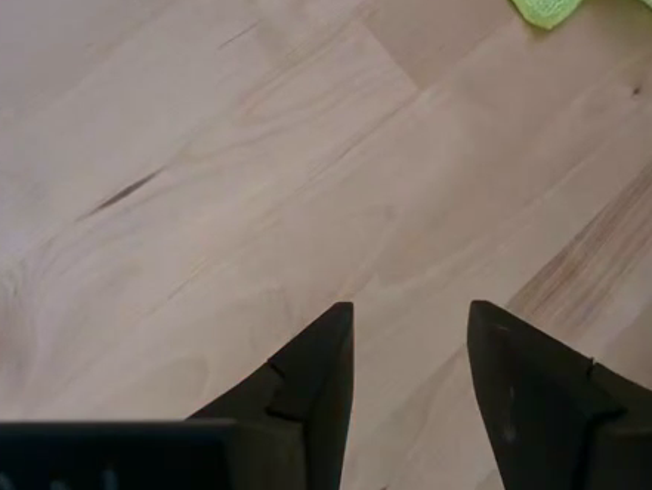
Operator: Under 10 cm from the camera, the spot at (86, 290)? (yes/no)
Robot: No.
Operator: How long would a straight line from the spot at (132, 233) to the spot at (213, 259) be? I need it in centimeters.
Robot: 3.3 cm.
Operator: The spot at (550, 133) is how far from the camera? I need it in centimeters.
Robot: 21.3 cm.
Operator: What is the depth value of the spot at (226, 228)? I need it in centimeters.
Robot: 19.6 cm.
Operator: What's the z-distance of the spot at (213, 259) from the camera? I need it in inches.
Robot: 7.7 in.
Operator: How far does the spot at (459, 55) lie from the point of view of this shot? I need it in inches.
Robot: 8.4 in.
